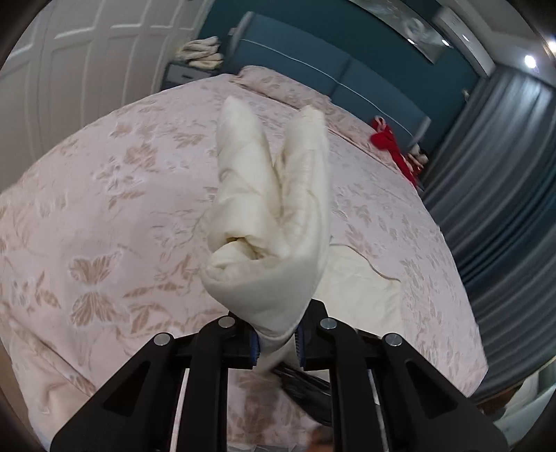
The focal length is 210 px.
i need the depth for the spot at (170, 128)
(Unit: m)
about 0.54 m

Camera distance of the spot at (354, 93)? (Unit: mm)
about 1507 mm

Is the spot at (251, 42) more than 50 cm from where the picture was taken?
yes

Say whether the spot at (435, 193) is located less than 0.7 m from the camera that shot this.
no

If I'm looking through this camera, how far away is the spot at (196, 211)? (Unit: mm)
about 400 mm

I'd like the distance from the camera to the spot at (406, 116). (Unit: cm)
about 157 cm

